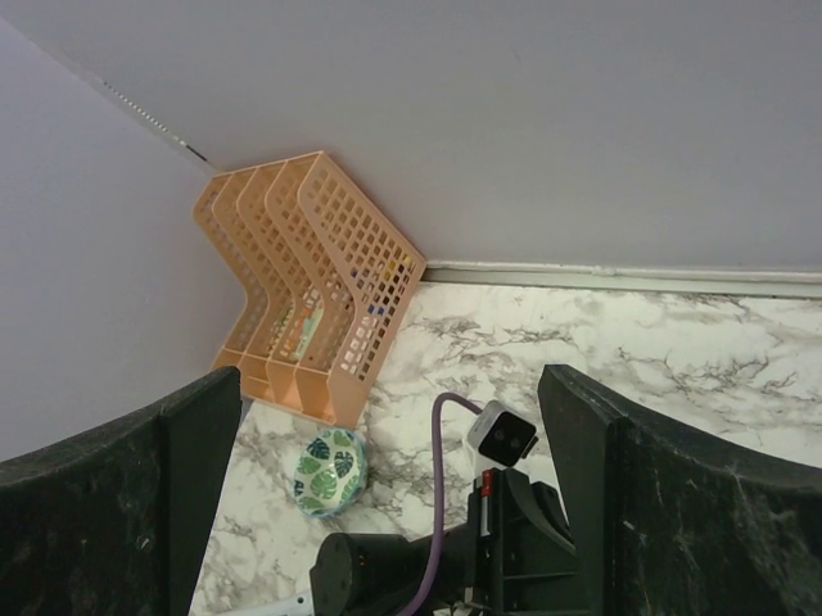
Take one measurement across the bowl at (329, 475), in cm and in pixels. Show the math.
True size ≈ 11.9 cm
Opposite edges: (330, 429), (330, 516)
Size in the image = 516 - 429 = 87 px
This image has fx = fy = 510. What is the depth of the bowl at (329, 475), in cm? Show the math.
Distance from the camera = focal length × true size / size in the image = 510 × 11.9 / 87 = 69.8 cm
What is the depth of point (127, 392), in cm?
84.1
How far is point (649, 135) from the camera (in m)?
0.46
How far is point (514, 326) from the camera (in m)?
0.71
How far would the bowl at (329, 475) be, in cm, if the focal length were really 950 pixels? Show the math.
Distance from the camera = focal length × true size / size in the image = 950 × 11.9 / 87 = 129.9 cm
